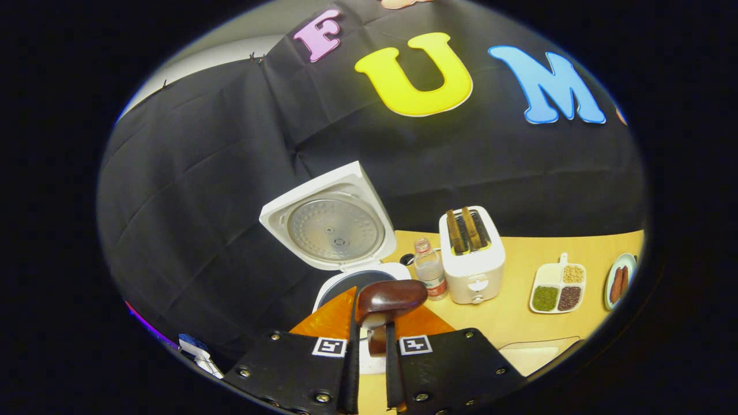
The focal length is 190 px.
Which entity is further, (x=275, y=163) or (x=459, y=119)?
(x=275, y=163)

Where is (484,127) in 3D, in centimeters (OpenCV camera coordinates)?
(29.4, -24.5, 36.4)

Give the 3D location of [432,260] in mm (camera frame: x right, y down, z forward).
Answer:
(121, 109, 330)

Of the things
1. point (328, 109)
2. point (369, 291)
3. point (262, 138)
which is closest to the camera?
point (369, 291)

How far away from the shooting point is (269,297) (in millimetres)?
796

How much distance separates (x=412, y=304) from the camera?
0.248 ft

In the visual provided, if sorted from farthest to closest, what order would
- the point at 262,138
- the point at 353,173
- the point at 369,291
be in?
1. the point at 262,138
2. the point at 353,173
3. the point at 369,291

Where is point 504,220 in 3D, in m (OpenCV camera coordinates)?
(0.443, 0.036, 0.490)

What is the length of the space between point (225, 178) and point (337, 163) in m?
0.510

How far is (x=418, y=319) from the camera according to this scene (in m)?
0.091

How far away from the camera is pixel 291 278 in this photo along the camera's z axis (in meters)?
0.921

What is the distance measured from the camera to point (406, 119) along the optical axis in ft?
1.510

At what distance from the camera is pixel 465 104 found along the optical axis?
352 mm

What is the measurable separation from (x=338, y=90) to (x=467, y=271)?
0.653 meters

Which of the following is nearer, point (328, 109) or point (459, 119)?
point (459, 119)

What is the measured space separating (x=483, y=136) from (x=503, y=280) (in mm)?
426

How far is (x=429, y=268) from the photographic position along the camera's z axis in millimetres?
334

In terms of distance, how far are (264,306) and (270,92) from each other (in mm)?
1212

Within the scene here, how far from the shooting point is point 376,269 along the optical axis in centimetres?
38.5

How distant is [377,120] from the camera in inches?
19.43

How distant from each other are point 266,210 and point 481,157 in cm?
53.8

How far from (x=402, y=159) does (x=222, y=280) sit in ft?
3.172

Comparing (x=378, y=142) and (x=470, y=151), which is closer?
(x=470, y=151)
